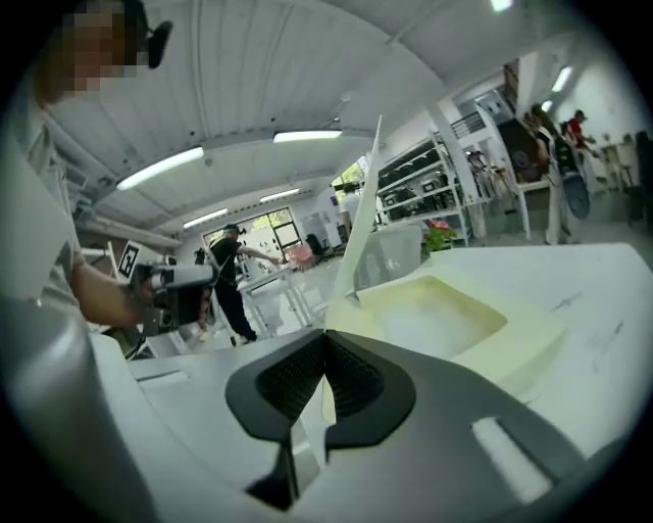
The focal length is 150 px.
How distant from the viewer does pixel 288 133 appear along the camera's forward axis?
1.846m

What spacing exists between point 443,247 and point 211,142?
113.19 inches

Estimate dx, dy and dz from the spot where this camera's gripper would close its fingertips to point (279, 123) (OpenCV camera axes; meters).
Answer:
(-0.768, -2.188, 1.849)

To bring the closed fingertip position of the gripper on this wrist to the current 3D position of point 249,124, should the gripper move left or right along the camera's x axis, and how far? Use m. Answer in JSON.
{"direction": "left", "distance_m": 1.147}

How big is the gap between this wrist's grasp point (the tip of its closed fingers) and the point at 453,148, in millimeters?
3556

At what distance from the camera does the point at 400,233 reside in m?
0.635

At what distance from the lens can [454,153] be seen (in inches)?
78.26

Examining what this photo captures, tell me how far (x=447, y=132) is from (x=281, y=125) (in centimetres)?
295.2

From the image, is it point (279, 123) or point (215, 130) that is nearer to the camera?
point (215, 130)

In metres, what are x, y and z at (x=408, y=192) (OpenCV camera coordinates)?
(1.702, -1.326, 2.867)

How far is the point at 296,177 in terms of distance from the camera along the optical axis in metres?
4.182

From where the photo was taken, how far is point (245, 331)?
1.760 metres

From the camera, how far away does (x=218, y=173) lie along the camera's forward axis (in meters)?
2.506

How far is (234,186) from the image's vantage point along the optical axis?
3285mm

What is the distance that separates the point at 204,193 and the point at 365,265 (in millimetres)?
4003

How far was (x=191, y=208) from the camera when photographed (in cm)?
295.5

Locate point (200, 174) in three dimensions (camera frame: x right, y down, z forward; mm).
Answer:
(-2402, -1548, 2213)

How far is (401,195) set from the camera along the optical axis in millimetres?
2982

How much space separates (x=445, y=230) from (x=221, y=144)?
275.4 centimetres

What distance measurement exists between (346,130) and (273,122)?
162.4 centimetres

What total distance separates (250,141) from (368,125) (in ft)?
8.423

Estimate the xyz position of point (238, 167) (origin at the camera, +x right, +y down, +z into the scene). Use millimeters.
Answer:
(-1830, -1827, 2643)
